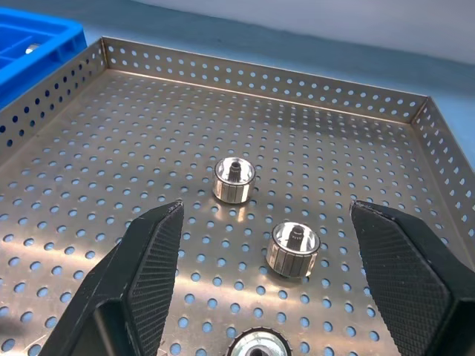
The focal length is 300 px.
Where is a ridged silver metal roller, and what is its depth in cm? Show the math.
Position in the image: (234, 174)
Opposite edges: (214, 180), (254, 180)
Apparent span = 254 - 214 = 40 px
True span ≈ 3.4 cm
Distance = focal length × true span / apparent span = 300 × 3.4 / 40 = 25.5 cm
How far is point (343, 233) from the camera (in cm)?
25.9
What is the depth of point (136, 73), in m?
0.399
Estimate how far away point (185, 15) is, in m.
0.577
